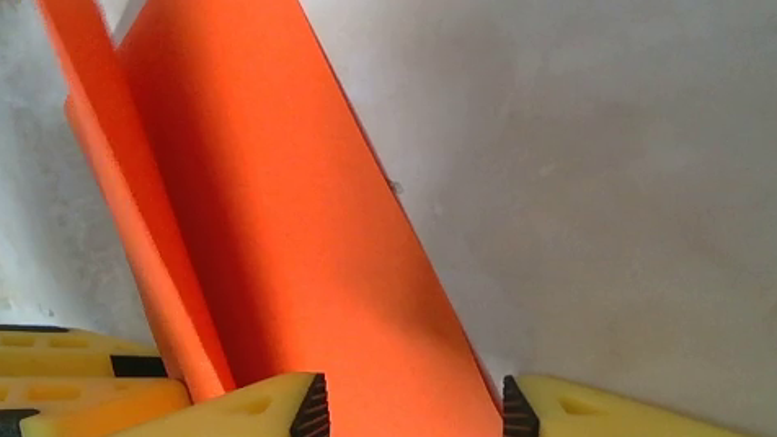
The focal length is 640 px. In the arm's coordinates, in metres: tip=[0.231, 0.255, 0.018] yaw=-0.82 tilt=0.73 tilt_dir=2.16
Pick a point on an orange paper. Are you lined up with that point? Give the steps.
Orange paper: pixel (309, 260)
Going straight down, the gripper lands at: (450, 377)
Offset right in the picture ≈ -0.031 m
Offset up in the picture ≈ 0.010 m
Picture right, in the arm's axes = (cos(yaw), sin(yaw)) = (cos(-0.82), sin(-0.82)) = (0.682, -0.731)
Picture up, in the arm's axes = (-sin(yaw), cos(yaw)) = (0.731, 0.682)
Move = offset right * picture right + offset up * picture up = -0.031 * (0.682, -0.731) + 0.010 * (0.731, 0.682) = (-0.014, 0.029) m
Target = tip + move = (0.231, 0.255) + (-0.014, 0.029) = (0.217, 0.284) m
Length of the move = sqrt((-0.014)^2 + 0.029^2) = 0.032 m
Lined up (within 0.02 m)? 0.032 >= 0.02, so no
